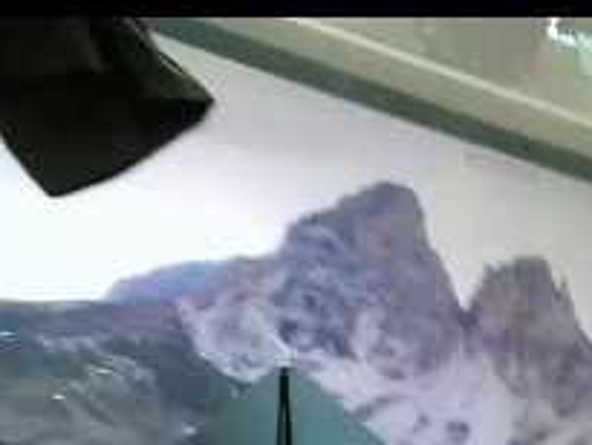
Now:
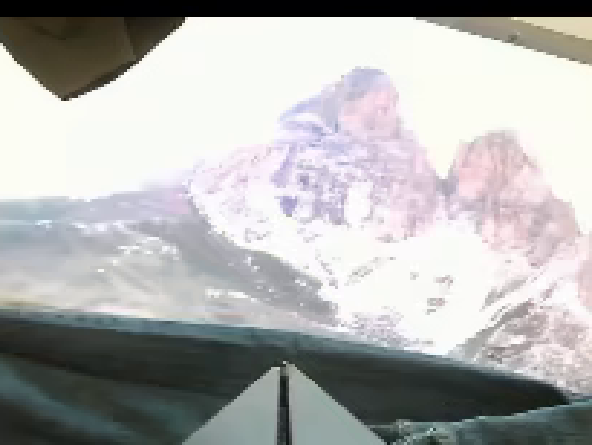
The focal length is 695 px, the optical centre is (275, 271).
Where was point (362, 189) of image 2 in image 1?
[373, 316]
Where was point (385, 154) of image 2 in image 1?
[402, 278]
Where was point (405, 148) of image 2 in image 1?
[425, 273]
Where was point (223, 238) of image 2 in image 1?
[209, 364]
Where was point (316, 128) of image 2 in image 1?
[328, 244]
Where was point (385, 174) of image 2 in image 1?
[400, 301]
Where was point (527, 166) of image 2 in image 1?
[556, 299]
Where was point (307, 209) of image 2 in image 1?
[308, 335]
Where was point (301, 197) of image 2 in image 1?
[304, 321]
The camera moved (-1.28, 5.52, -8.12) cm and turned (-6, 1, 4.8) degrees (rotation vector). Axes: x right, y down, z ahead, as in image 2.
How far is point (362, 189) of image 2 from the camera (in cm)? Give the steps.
In image 1: (373, 316)
Lens distortion: small
Without the rotation = (373, 316) rotated by (6, -1, -4.8) degrees = (361, 235)
Parallax in y = 235 − 189 = 46 px
Pixels from centre = 235 − 271 = -36 px
Depth = (focal length × move down − pixels from centre × move ahead) ÷ parallax = (695 × 5.52 − (-36) × (-8.12)) ÷ 46 = (3836.4 − 292.32) ÷ 46 = 3544.08 ÷ 46 = 77.0 cm
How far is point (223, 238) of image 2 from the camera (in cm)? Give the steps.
In image 1: (209, 364)
Lens distortion: small
Without the rotation = (209, 364) rotated by (6, -1, -4.8) degrees = (202, 297)
Parallax in y = 297 − 238 = 59 px
Pixels from centre = 297 − 271 = 26 px
Depth = (focal length × move down − pixels from centre × move ahead) ÷ parallax = (695 × 5.52 − 26 × (-8.12)) ÷ 59 = (3836.4 − (-211.12)) ÷ 59 = 4047.52 ÷ 59 = 68.6 cm
